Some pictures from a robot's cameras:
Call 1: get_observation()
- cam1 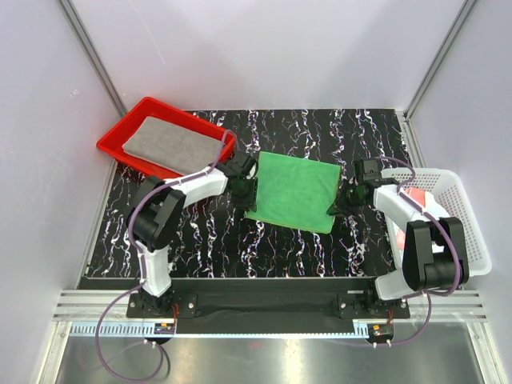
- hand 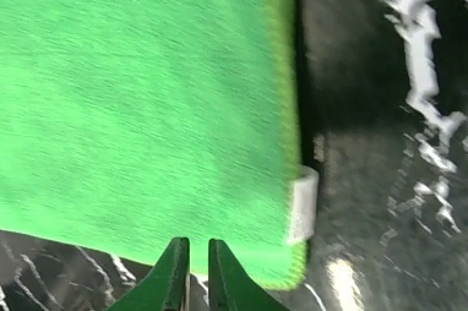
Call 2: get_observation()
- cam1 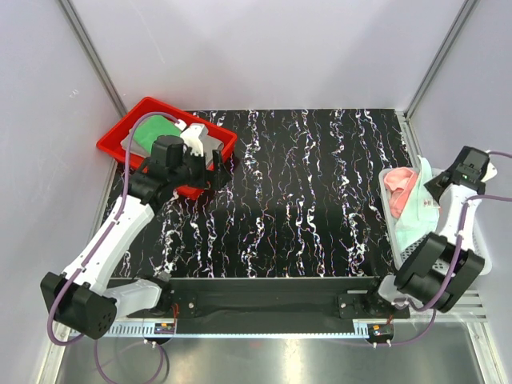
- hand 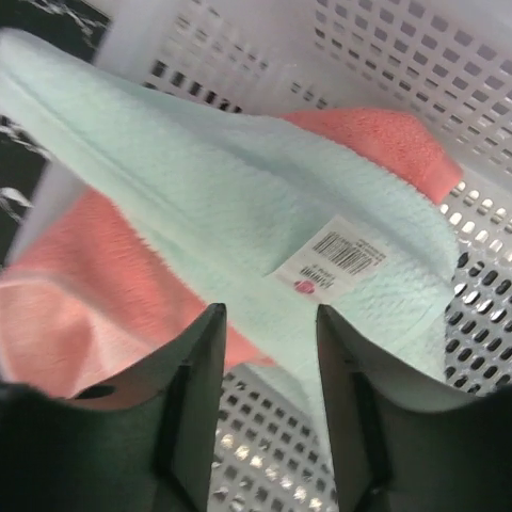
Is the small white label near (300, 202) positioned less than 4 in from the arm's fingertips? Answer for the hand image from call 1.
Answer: yes
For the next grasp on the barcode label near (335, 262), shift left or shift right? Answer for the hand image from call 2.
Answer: right
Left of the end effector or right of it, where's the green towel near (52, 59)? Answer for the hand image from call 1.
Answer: left
